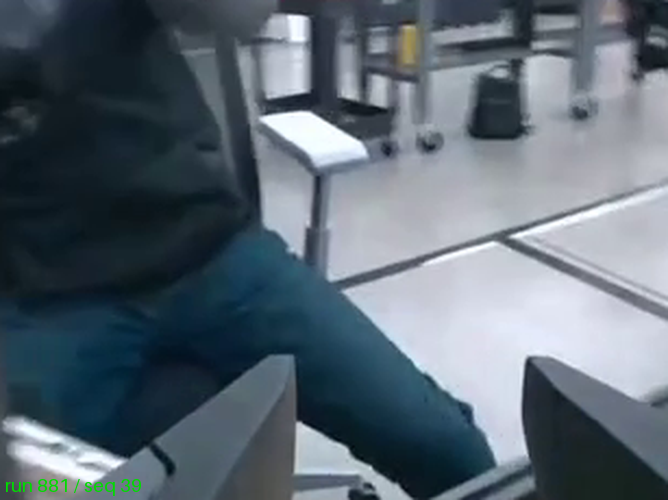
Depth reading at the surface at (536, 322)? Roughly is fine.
It's about 212 cm away.
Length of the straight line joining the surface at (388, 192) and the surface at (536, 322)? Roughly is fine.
Straight line: 131 cm.
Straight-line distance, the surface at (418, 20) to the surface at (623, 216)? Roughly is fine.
Estimated: 146 cm.
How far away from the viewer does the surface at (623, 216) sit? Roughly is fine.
Approximately 287 cm.
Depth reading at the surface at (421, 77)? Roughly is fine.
374 cm, roughly.
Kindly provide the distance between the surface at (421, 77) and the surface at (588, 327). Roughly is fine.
I'd say 204 cm.
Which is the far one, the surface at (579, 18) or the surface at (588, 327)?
the surface at (579, 18)
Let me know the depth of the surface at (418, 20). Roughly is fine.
360 cm from the camera.
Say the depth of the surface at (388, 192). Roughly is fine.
The surface at (388, 192) sits about 328 cm away.
